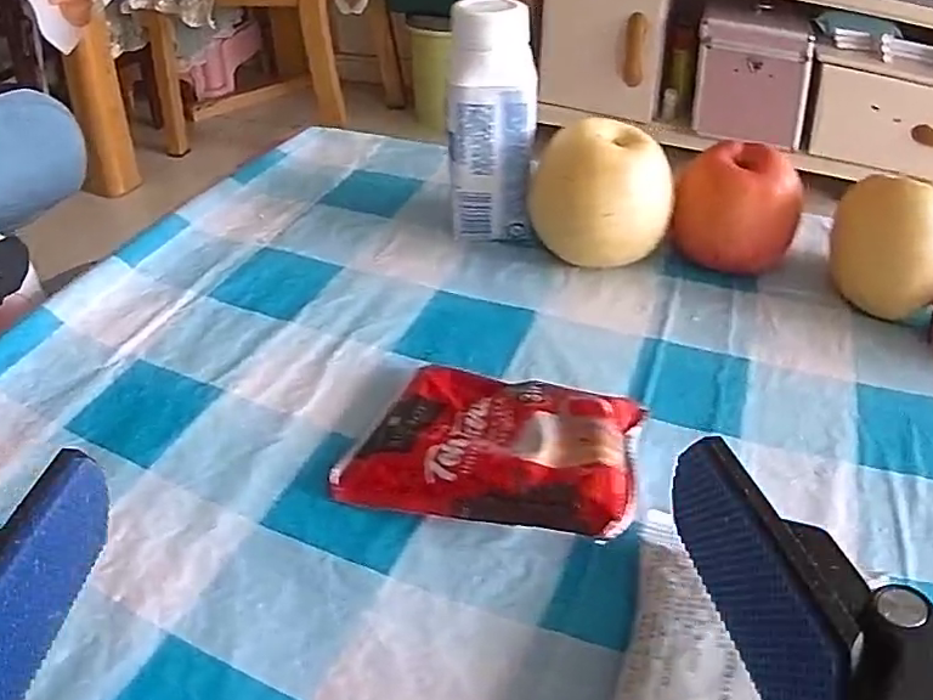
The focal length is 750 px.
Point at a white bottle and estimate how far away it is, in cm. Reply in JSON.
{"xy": [492, 124], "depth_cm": 39.2}
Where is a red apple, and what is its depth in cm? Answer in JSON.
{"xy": [741, 209], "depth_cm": 36.0}
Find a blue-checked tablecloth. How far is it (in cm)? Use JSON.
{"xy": [280, 671], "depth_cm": 21.3}
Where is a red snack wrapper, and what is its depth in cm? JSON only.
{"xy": [498, 452], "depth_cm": 26.7}
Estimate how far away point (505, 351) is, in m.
0.348
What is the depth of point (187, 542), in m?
0.260
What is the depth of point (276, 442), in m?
0.304
